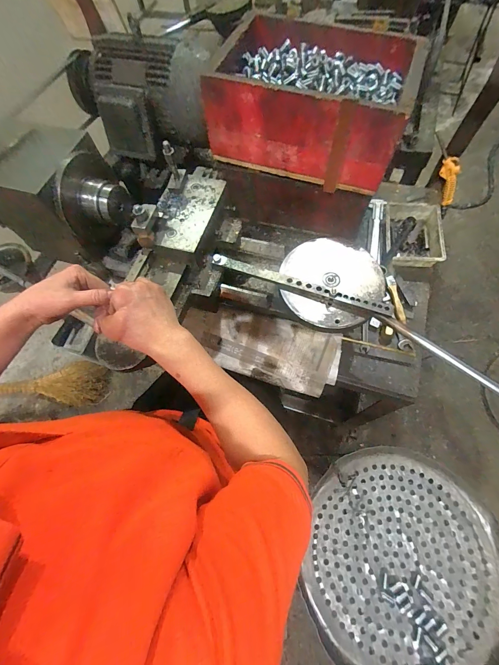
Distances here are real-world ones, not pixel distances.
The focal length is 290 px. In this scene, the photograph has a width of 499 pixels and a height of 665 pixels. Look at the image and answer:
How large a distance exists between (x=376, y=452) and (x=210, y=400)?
0.449 meters

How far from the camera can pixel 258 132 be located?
564mm

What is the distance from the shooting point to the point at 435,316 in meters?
1.426

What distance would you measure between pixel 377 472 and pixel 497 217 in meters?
1.825

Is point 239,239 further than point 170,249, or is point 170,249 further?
point 239,239

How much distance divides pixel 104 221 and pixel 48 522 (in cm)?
53.6

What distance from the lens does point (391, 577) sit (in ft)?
1.825

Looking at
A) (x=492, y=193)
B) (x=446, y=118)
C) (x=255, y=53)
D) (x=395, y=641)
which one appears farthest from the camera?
(x=446, y=118)

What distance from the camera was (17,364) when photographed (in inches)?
59.16

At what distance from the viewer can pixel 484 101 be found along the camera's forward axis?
0.625 meters

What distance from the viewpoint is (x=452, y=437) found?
121.7cm

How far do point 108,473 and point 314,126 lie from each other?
596mm

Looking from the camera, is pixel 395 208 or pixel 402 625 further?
pixel 395 208

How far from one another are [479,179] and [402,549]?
2147mm

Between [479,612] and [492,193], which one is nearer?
[479,612]

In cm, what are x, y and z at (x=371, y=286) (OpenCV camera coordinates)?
(22.4, -8.3, 53.3)

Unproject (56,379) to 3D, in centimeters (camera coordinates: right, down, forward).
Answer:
(-89.9, 22.0, 138.0)

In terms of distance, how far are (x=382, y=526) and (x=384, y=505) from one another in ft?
0.131

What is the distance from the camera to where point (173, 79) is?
651 millimetres

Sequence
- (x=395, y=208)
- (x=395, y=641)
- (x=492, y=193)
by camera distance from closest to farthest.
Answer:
(x=395, y=641)
(x=395, y=208)
(x=492, y=193)

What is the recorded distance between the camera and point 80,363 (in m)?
1.415

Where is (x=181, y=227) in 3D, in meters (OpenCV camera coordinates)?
(-0.127, -0.195, 0.551)

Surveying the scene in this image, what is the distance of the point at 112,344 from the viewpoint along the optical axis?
49.0 cm
